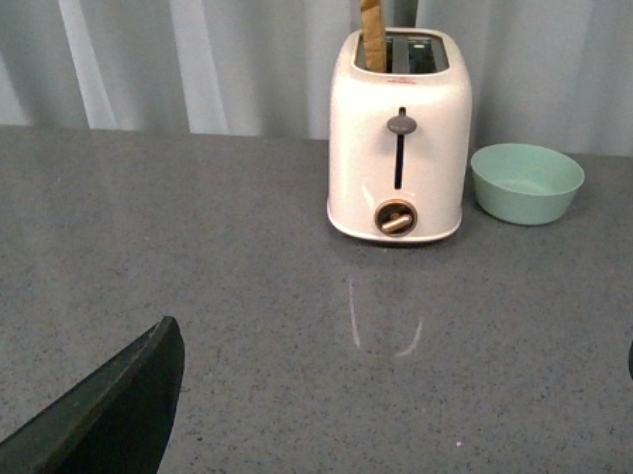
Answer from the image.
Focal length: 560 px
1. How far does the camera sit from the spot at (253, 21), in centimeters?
around 70.7 cm
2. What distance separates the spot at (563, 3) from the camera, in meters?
around 0.619 m
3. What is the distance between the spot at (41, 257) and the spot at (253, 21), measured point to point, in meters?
around 0.375 m
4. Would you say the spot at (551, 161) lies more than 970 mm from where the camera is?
no
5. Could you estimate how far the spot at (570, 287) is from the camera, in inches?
around 19.6 in
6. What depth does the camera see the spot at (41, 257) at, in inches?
around 22.1 in
